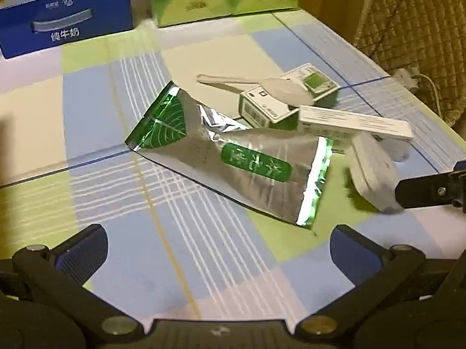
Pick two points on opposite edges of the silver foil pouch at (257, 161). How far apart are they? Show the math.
Physical size ≈ 18.9 cm
Edges: (141, 119), (323, 186)
Size in pixels = √((323 - 141)² + (186 - 119)²) = 194 px
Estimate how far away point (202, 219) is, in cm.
28.9
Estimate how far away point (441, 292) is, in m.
0.060
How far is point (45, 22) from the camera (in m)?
0.453
